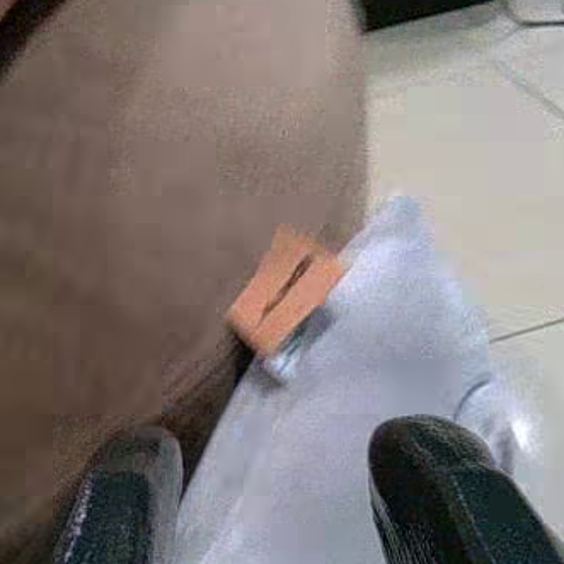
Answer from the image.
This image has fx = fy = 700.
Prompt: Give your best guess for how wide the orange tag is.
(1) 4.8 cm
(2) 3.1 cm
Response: (1) 4.8 cm

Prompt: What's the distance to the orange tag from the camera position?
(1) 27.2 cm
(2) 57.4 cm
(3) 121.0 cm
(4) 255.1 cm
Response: (1) 27.2 cm

